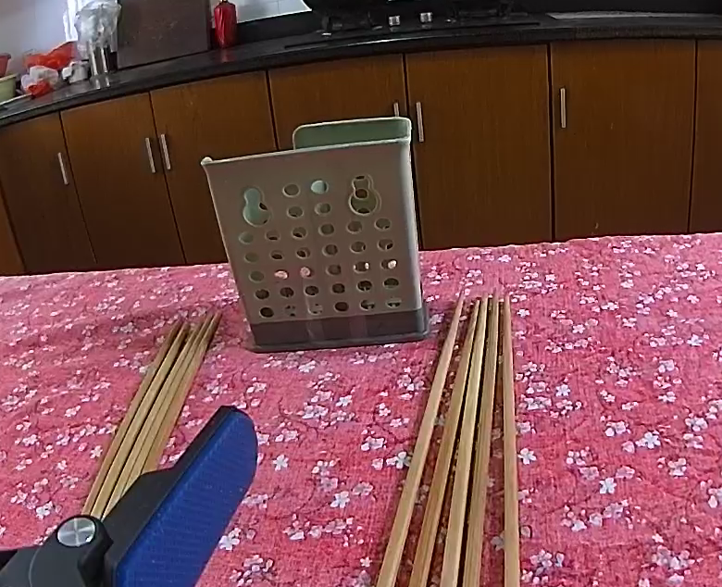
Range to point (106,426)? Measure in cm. ~36cm.
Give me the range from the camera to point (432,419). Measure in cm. ~32cm.
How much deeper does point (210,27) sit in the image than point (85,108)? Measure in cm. ~34cm.
